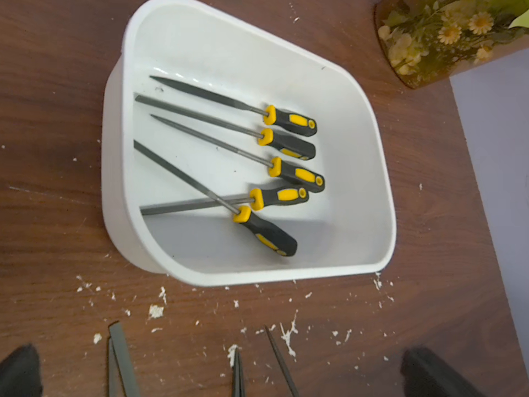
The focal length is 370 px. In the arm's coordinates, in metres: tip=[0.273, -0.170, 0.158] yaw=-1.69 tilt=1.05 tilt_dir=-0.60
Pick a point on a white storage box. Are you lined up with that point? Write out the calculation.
White storage box: at (184, 41)
Where the gripper would land if lowered straight down: (52, 336)
Offset right in the image ≈ 0.048 m
Offset up in the image ≈ 0.174 m
Image right, in the arm's axes = (cos(yaw), sin(yaw)) = (cos(-1.69), sin(-1.69)) = (-0.119, -0.993)
Image up, in the arm's axes = (-sin(yaw), cos(yaw)) = (0.993, -0.119)
Move = offset right × image right + offset up × image up = 0.048 × (-0.119, -0.993) + 0.174 × (0.993, -0.119) = (0.167, -0.068) m
Goal = tip + move = (0.273, -0.170) + (0.167, -0.068) = (0.440, -0.238) m
Distance to move = √(0.167² + (-0.068)²) = 0.180 m
Lined up (within 0.02 m)? 0.180 ≥ 0.02, so no
